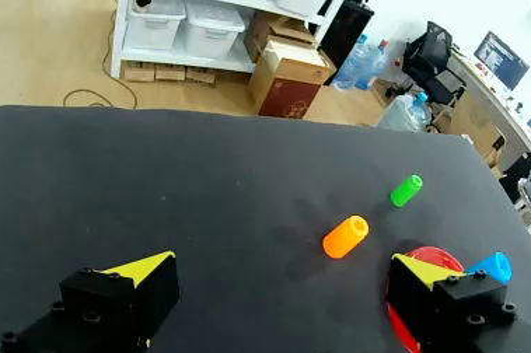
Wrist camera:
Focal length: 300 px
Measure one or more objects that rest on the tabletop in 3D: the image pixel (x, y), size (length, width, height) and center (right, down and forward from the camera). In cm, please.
- orange plastic cup: [350, 231], [3.6, 2.9, 4.3], [9.0, 7.1, 32.3] cm

